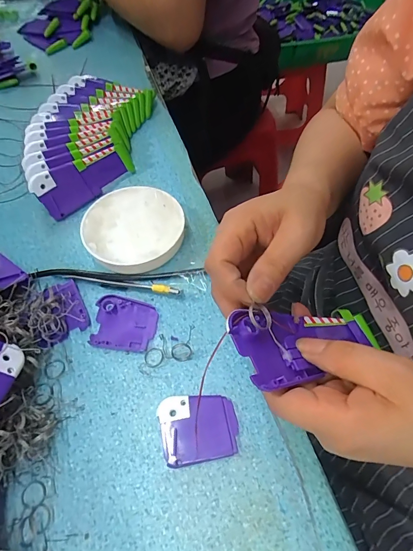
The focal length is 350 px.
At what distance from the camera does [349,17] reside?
113.9cm

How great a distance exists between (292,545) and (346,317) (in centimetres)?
16.6

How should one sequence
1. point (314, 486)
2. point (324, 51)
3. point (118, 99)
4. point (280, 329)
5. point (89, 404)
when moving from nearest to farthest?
point (280, 329)
point (314, 486)
point (89, 404)
point (118, 99)
point (324, 51)

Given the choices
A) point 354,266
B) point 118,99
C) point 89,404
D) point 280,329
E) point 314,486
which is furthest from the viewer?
point 118,99

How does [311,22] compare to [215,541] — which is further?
[311,22]

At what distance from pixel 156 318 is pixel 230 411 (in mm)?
108

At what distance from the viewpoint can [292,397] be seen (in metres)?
0.197

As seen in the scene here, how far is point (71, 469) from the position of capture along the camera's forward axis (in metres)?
0.274

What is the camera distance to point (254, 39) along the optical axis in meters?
0.725

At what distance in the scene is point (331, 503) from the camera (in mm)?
257

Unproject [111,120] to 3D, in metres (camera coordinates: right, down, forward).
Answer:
(-0.124, -0.202, 0.451)

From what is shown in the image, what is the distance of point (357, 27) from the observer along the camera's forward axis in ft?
3.618

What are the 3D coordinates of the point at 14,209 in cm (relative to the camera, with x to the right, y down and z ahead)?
(-22.7, -7.8, 41.1)

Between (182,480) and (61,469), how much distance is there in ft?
0.313

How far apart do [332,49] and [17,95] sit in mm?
955

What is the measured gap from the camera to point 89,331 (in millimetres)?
334

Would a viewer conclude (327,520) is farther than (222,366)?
No

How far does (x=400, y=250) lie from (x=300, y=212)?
88 millimetres

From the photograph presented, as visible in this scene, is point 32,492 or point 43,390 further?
point 43,390

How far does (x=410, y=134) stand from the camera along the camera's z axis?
25.3 cm

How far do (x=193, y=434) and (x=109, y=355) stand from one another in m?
0.106

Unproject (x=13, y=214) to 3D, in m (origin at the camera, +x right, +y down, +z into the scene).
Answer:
(-0.228, -0.072, 0.409)

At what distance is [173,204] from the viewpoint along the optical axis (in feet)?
1.250
